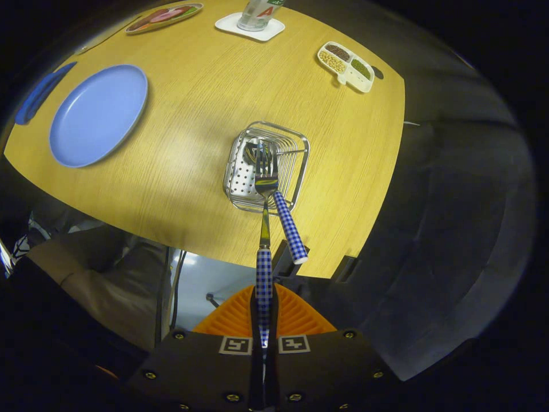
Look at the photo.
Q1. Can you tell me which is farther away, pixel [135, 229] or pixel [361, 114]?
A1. It would be pixel [361, 114].

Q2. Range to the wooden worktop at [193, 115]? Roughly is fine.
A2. 23 centimetres from the camera.

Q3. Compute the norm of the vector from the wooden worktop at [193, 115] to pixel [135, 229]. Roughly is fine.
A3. 23 centimetres

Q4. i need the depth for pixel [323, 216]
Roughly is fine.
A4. Pixel [323, 216] sits about 34 centimetres away.

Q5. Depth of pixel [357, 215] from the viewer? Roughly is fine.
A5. Estimated at 37 centimetres.

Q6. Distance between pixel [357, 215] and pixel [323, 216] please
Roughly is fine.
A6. Close to 9 centimetres.

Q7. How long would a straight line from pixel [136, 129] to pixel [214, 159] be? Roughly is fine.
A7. Roughly 15 centimetres.

